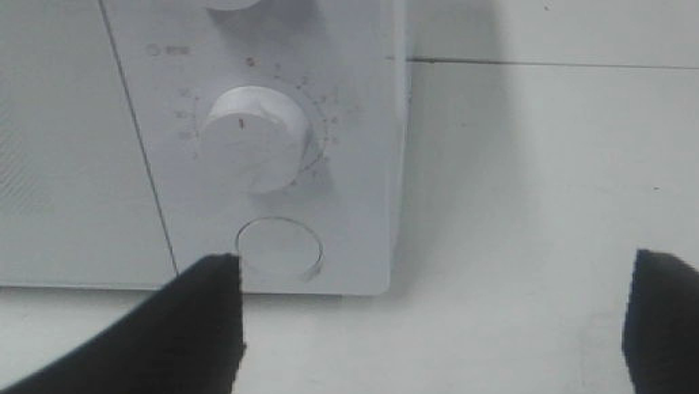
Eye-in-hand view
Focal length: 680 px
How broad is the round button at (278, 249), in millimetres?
36 mm or so.
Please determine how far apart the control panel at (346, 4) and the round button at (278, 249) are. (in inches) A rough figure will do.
approx 5 in
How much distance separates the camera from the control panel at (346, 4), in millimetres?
Its depth is about 225 mm.
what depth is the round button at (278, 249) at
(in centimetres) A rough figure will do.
Its depth is about 29 cm.
